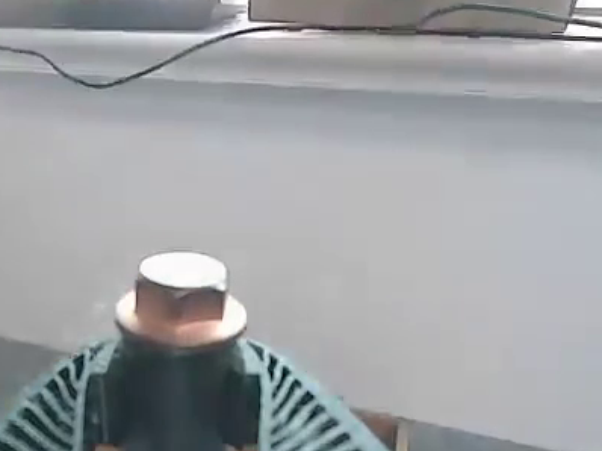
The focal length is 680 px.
Question: Farther one, the spot at pixel [392, 44] or the spot at pixel [77, 317]?
A: the spot at pixel [77, 317]
B: the spot at pixel [392, 44]
Answer: A: the spot at pixel [77, 317]

Question: Could you figure out which of the spot at pixel [145, 432] and the spot at pixel [403, 191] is farther away?
A: the spot at pixel [403, 191]
B: the spot at pixel [145, 432]
Answer: A: the spot at pixel [403, 191]

Question: Say the depth of the spot at pixel [47, 31].
A: 53.8 inches
B: 18.4 inches
C: 92.2 inches
D: 31.4 inches
Answer: B: 18.4 inches

Question: What's the z-distance of the spot at pixel [2, 394] from the camera?
A: 7.6 inches
B: 20.7 inches
C: 12.6 inches
Answer: B: 20.7 inches

Question: I'm wondering how far the spot at pixel [47, 31] is from the spot at pixel [2, 394].
A: 11.1 inches
B: 18.8 inches
Answer: A: 11.1 inches

Question: Could you estimate how far the spot at pixel [554, 97] is from the camera?
A: 9.1 inches
B: 14.4 inches
Answer: B: 14.4 inches

